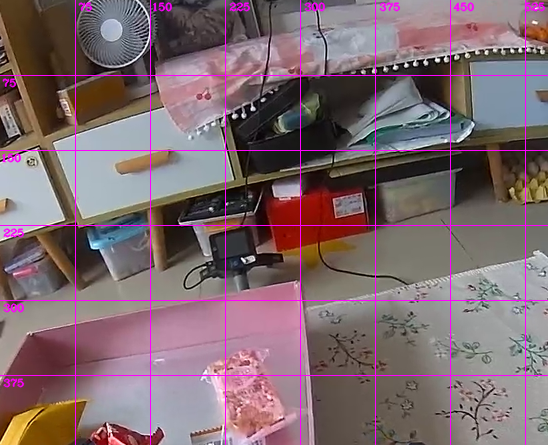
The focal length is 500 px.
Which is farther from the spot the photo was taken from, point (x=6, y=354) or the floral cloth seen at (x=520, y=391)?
Point (x=6, y=354).

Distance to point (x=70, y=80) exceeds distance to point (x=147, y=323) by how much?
64.5 cm.

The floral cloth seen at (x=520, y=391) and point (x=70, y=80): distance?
106.5 cm.

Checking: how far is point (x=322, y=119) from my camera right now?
101.4 cm.

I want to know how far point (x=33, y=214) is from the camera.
102.9 cm.

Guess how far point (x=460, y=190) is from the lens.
124.3 cm.

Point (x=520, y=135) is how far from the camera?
104.9 cm.

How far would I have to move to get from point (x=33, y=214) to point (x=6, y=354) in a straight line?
32.8 cm.

